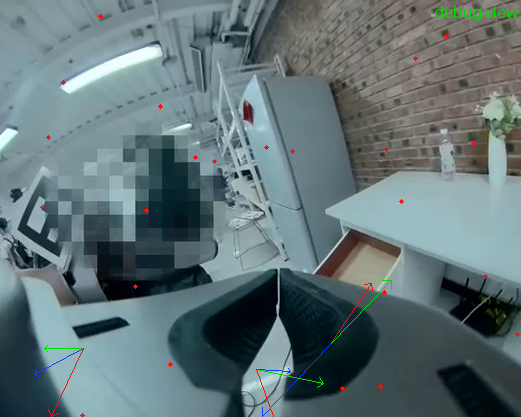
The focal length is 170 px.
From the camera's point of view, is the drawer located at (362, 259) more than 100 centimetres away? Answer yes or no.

No.

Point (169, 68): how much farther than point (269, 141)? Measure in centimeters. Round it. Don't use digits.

One hundred three centimetres.

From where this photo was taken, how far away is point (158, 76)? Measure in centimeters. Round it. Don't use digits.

Two hundred eleven centimetres.

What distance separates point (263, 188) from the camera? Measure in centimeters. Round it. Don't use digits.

One hundred fifty-one centimetres.

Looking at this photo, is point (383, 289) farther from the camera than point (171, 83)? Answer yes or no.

No.

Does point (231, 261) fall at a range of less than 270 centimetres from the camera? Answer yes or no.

Yes.

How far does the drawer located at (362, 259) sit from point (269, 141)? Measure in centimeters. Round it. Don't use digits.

Eighty-two centimetres.

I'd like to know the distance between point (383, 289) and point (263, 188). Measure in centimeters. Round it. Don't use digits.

One hundred twenty-one centimetres.

